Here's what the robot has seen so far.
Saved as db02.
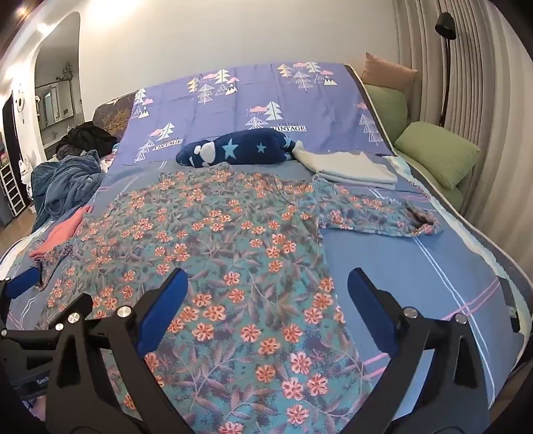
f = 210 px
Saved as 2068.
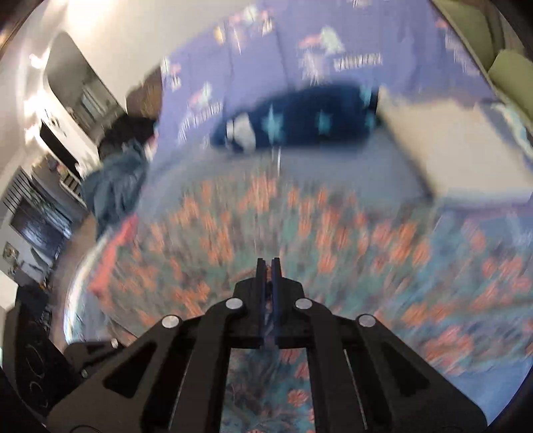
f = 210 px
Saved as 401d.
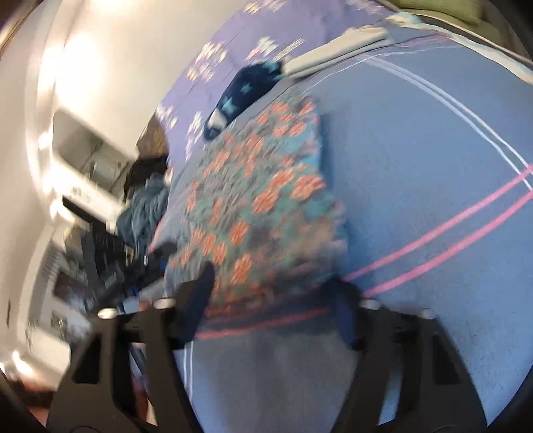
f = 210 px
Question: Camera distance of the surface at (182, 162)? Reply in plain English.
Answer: Its depth is about 112.7 cm.

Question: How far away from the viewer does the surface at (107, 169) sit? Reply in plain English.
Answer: Close to 309.1 cm.

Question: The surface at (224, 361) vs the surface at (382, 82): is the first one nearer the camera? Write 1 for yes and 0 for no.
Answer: 1

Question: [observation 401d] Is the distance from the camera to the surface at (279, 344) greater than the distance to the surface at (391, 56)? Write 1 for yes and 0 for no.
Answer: 0

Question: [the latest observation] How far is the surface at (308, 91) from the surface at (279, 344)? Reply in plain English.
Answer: 31.2 cm

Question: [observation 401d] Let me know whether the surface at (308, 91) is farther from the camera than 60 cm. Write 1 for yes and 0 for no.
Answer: 0

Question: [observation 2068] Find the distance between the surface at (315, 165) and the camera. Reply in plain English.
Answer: Close to 26.9 cm.

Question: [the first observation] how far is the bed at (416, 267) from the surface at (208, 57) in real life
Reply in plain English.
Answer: About 156.4 cm apart.

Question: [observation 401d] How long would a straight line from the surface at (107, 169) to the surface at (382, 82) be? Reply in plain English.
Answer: Somewhere around 445.1 cm.

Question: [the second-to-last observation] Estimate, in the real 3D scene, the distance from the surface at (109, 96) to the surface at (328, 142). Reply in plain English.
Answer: Looks like 411.9 cm.

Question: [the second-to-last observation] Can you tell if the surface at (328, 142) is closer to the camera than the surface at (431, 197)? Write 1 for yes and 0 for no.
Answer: 0

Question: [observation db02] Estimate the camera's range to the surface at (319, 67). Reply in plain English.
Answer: That's 108.8 cm.

